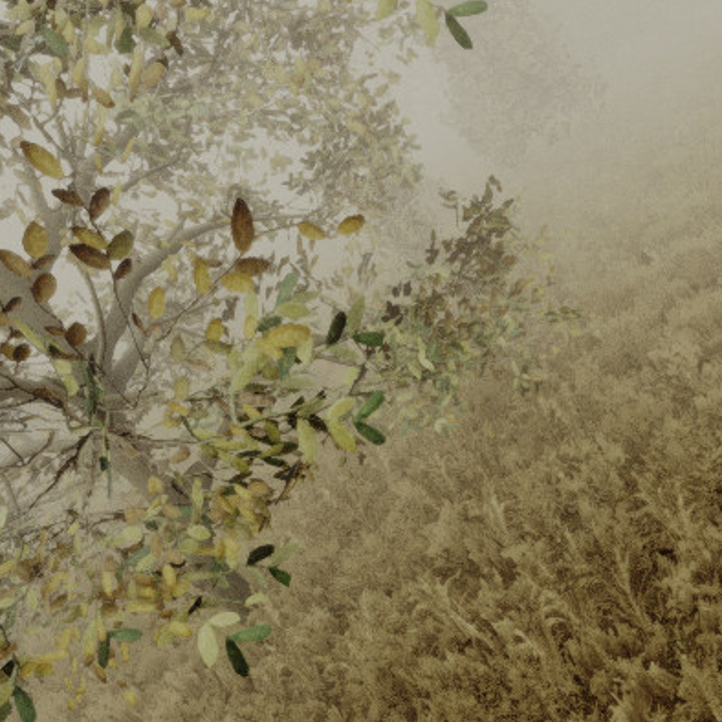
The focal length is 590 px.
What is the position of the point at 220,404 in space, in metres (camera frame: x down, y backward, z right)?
(0.13, -1.83, -0.41)

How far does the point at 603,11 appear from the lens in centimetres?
2371

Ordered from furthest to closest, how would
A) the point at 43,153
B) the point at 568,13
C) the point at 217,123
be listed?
1. the point at 568,13
2. the point at 217,123
3. the point at 43,153

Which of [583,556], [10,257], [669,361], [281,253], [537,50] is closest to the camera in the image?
[10,257]

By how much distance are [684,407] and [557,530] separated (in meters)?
1.77

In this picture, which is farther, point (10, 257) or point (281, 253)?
point (281, 253)

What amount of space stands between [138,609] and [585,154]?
50.3ft

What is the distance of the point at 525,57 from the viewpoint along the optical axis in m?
13.7

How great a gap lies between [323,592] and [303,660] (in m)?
1.02

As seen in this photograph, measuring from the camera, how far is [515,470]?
18.1ft

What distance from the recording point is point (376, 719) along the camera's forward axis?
415 cm

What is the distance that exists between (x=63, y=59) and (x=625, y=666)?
4.54 meters

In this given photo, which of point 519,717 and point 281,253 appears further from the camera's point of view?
point 281,253

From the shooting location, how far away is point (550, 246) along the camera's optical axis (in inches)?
388

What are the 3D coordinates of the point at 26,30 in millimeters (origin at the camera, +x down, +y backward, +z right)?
(-967, -1858, -964)

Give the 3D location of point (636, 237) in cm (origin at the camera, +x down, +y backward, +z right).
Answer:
(-181, -823, 407)

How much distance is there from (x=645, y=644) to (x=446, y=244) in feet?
10.9

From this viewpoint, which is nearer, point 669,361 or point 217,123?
point 217,123

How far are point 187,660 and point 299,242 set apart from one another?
15.2 feet

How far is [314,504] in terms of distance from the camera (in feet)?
23.7

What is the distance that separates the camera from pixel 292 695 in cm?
497

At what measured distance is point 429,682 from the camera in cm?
391

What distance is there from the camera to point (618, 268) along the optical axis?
801 cm
